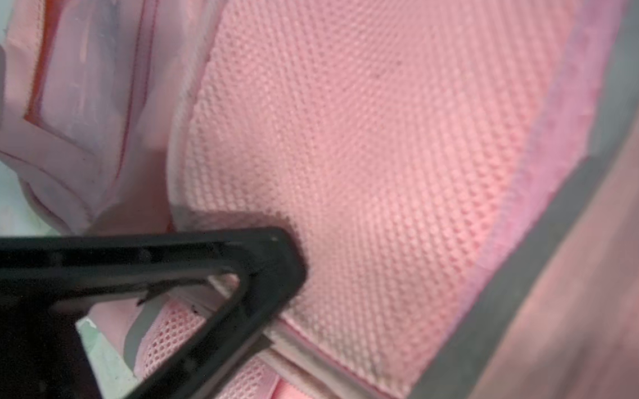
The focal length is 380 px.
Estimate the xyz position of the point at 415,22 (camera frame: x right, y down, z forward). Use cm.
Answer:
(1.9, -3.1, 7.4)

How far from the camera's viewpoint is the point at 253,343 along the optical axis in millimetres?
95

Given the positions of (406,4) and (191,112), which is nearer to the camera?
(406,4)

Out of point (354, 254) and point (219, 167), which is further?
point (219, 167)

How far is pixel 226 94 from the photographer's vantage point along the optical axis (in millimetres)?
103

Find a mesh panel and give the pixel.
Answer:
[360,133]

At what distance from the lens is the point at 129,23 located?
165 mm

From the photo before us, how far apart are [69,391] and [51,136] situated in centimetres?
13.8

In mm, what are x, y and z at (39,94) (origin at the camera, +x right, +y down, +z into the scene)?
(-123, -42, 220)

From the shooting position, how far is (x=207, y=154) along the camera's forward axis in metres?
0.11

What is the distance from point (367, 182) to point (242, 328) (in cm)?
4.2

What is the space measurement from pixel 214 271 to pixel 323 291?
26mm

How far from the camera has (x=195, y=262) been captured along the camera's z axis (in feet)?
0.31

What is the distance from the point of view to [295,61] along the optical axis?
9.3 centimetres

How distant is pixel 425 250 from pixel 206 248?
53 mm

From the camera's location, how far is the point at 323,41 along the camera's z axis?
88 millimetres

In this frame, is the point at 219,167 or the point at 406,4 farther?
the point at 219,167

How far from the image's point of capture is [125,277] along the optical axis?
94mm
